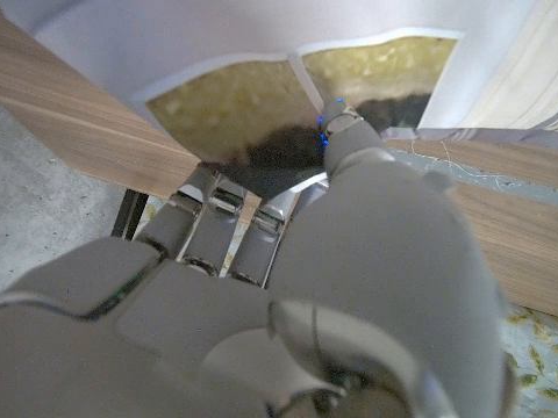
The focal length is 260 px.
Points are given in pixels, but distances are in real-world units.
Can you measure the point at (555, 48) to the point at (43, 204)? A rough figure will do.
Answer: 0.60 metres
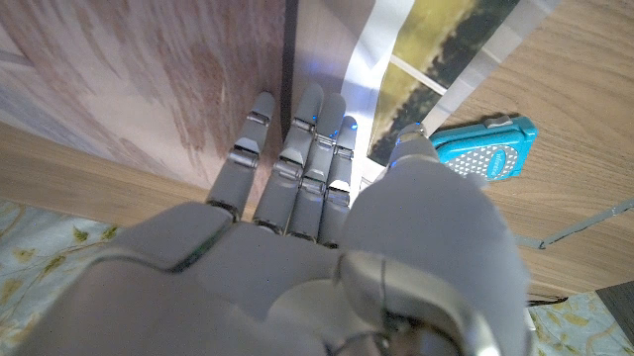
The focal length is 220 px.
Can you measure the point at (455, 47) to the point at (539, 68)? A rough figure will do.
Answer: 0.07 metres
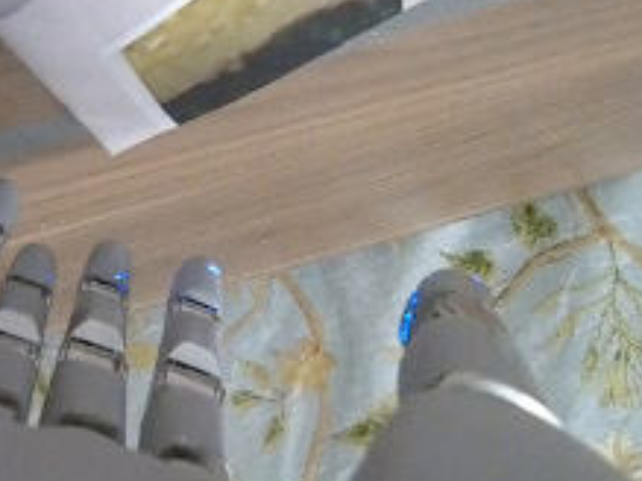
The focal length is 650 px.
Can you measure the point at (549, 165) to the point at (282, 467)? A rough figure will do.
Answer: 0.25 metres
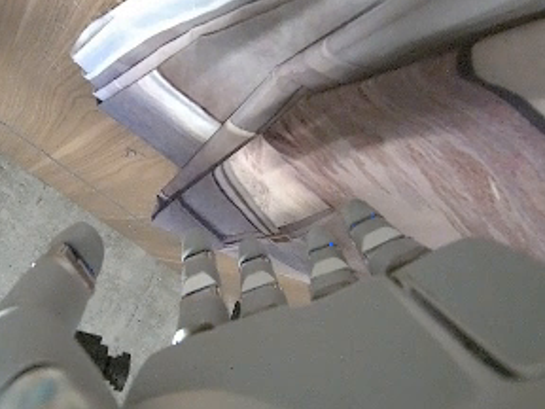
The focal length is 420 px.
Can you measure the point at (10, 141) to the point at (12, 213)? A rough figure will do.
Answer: 0.21 metres
